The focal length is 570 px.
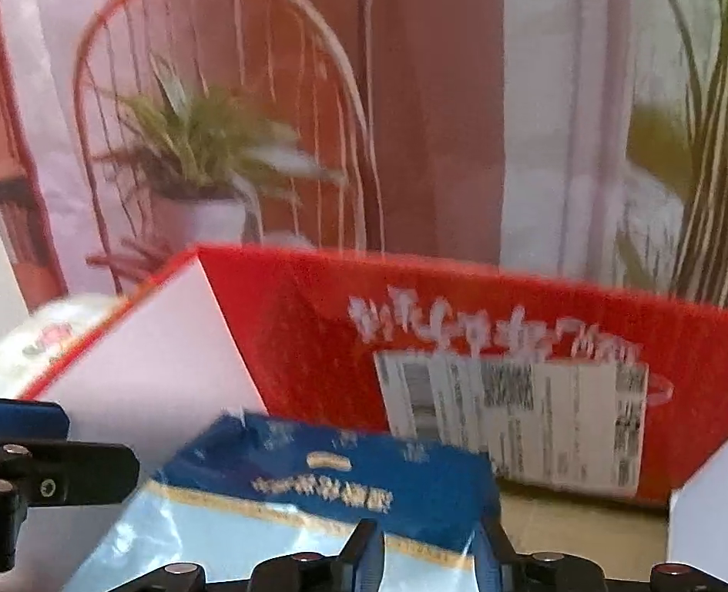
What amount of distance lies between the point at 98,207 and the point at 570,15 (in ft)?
2.024

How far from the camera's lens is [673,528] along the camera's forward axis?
0.768ft

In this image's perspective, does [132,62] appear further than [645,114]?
Yes

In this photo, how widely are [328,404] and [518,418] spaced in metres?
0.107

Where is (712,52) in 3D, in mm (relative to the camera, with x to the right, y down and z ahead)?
(221, -174, 309)

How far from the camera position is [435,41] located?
1.369 ft

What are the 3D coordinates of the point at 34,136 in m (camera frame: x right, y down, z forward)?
(-0.473, -0.246, 0.710)

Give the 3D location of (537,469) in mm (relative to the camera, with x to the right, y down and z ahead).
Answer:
(89, 88, 277)

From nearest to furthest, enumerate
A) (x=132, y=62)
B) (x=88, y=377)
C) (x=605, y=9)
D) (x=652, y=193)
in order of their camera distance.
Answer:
1. (x=88, y=377)
2. (x=605, y=9)
3. (x=652, y=193)
4. (x=132, y=62)

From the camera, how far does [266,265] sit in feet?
0.955

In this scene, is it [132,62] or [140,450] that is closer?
[140,450]

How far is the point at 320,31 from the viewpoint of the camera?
18.19 inches

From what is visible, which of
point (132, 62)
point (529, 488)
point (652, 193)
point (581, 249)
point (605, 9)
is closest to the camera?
point (529, 488)

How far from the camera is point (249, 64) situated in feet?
1.675

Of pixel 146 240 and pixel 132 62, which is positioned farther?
pixel 146 240

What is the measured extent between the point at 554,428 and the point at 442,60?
11.73 inches

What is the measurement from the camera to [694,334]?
0.692 ft

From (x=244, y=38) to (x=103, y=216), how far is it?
347 mm

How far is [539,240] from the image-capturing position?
1.482 ft

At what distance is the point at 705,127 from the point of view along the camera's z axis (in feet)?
1.104

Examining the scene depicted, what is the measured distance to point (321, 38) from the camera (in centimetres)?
46.5

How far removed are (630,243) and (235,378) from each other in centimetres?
30.2

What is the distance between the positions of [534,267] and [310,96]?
24.7 cm
